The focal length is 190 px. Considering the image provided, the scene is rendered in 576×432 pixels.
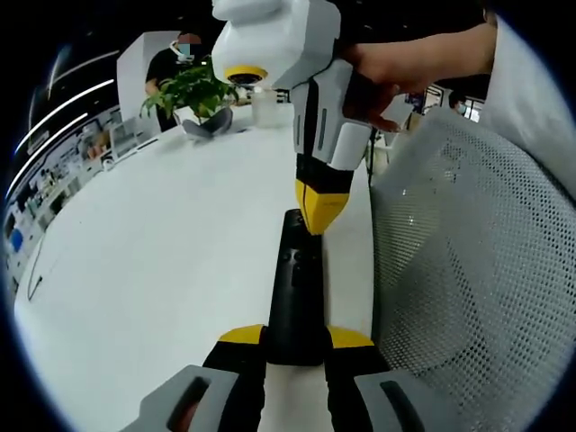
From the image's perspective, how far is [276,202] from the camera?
0.784ft

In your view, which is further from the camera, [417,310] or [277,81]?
[417,310]

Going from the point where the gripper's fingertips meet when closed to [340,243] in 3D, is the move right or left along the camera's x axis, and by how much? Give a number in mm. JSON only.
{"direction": "right", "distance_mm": 45}

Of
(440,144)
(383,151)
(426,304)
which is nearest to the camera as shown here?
(426,304)

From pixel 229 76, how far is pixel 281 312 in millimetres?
159

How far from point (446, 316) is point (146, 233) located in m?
0.33

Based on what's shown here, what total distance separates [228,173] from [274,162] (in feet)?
0.29

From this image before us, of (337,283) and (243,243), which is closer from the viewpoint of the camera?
(337,283)

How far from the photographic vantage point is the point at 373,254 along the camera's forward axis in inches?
6.86

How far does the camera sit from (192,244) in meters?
0.19

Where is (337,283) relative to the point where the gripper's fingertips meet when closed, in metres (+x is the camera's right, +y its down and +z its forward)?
(0.035, -0.007, 0.028)

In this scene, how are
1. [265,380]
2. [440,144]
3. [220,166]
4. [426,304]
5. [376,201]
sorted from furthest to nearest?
[220,166] → [376,201] → [440,144] → [426,304] → [265,380]

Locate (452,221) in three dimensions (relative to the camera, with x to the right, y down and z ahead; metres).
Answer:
(0.128, -0.008, 0.119)

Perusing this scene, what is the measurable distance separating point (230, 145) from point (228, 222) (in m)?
0.31

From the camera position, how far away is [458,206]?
0.378ft

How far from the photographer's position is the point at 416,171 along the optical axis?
179 mm

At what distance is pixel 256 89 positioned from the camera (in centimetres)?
44.1

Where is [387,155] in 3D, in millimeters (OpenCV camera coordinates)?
(563, -479, 1032)

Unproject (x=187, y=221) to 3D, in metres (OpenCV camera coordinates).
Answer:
(-0.141, -0.012, 0.214)

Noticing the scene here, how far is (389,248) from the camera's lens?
186 mm

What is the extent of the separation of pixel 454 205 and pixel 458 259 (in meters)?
0.05

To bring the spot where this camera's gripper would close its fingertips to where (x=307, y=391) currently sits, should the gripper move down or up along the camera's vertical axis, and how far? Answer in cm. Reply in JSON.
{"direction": "down", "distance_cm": 5.2}

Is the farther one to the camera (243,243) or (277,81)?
(243,243)

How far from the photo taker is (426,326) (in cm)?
10.6

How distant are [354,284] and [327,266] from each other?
0.03 m

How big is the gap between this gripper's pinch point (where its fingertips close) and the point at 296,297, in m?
0.008

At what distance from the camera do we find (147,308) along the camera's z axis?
0.13 m
